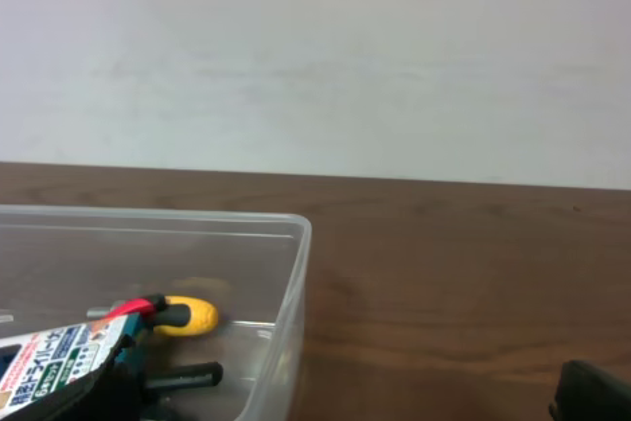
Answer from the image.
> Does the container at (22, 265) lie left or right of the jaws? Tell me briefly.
I'd say left.
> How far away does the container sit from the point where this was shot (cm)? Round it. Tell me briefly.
Its depth is about 35 centimeters.
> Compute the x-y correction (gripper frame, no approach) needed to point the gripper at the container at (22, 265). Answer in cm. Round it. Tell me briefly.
Move 26 centimeters to the left and 10 centimeters down.
